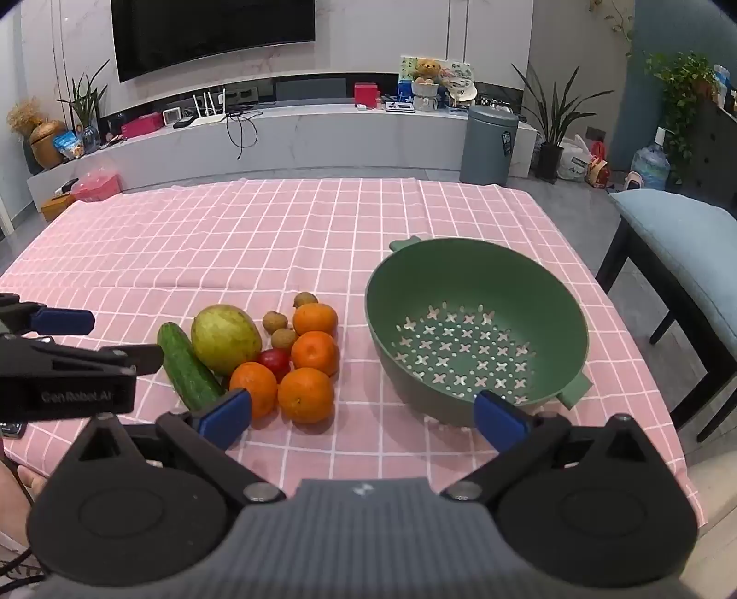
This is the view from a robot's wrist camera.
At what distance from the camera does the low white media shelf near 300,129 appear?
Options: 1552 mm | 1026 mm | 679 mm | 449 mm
1552 mm
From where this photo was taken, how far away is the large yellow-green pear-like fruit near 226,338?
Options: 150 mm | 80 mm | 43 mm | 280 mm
280 mm
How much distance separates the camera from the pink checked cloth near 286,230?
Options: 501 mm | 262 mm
501 mm
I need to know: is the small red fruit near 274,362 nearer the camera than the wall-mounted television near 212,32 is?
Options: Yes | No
Yes
